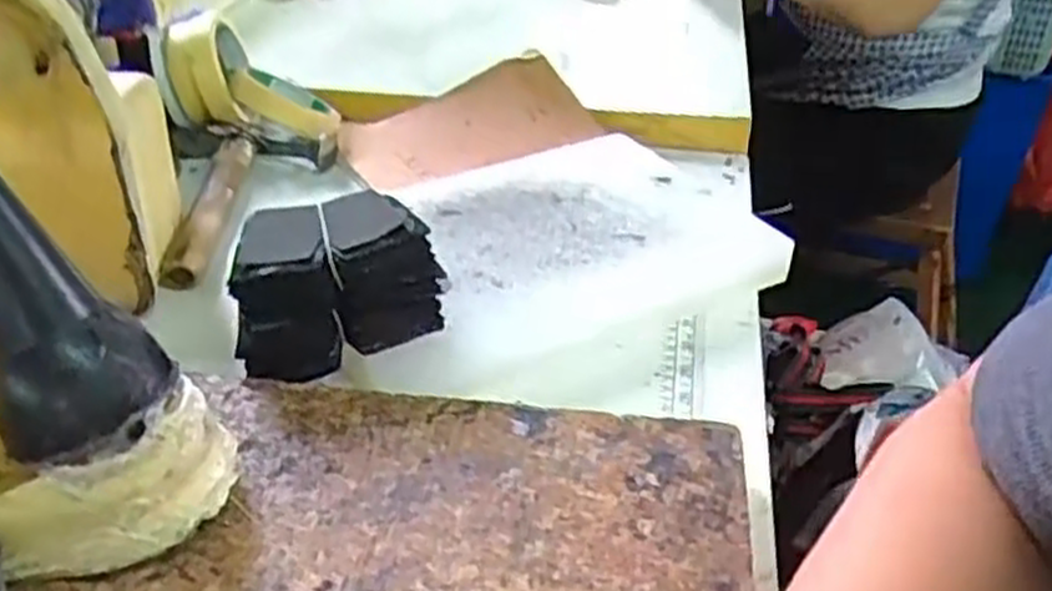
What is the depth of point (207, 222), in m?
0.690
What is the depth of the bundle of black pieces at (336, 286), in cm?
54.2
